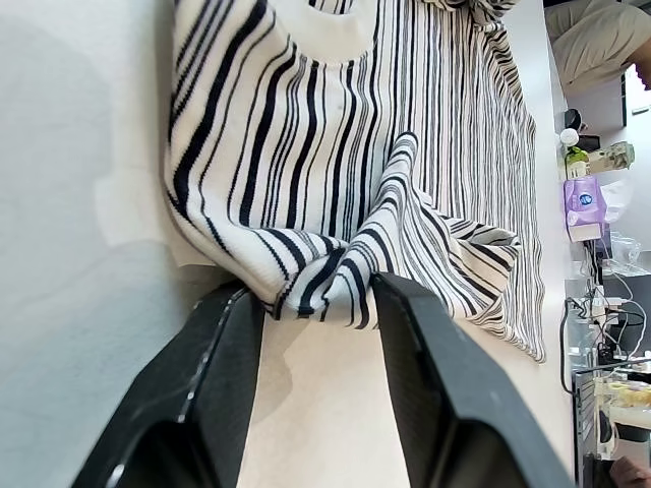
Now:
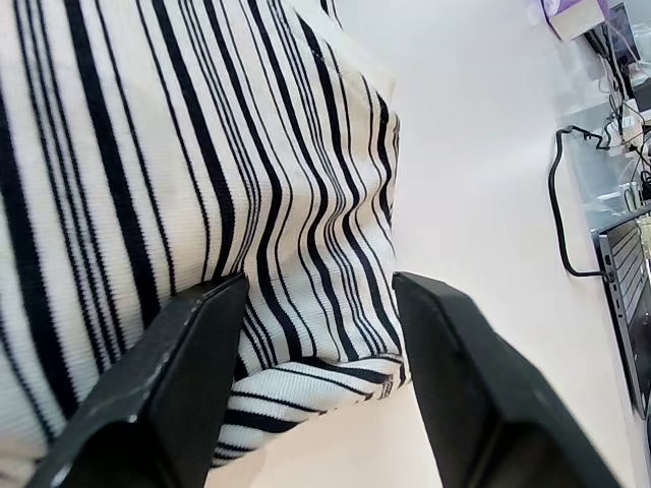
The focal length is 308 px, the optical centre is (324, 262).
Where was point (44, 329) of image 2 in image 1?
moved
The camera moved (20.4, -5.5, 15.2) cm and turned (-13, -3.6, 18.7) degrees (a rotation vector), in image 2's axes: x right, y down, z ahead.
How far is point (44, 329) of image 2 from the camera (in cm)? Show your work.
Same point in image 1: it moved, so can't triangulate
Depth by eye: about 6.1 cm
